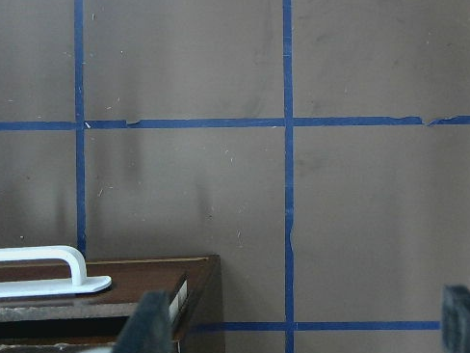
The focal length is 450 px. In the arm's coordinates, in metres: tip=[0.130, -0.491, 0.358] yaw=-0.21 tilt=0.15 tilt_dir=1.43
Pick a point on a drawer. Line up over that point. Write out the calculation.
Drawer: pixel (132, 290)
Where the gripper would land: (285, 200)
Gap right in the picture ≈ -0.147 m
Gap up in the picture ≈ -0.071 m
Picture right, in the arm's axes = (cos(yaw), sin(yaw)) = (cos(-0.21), sin(-0.21)) = (0.978, -0.208)
Picture up, in the arm's axes = (-sin(yaw), cos(yaw)) = (0.208, 0.978)
Move = gap right * picture right + gap up * picture up = -0.147 * (0.978, -0.208) + (-0.071) * (0.208, 0.978) = (-0.159, -0.039) m
Goal = tip + move = (0.130, -0.491) + (-0.159, -0.039) = (-0.029, -0.530) m
Distance to move = sqrt((-0.159)^2 + (-0.039)^2) = 0.164 m
Lined up already (within 0.02 m)? 0.164 >= 0.02, so no
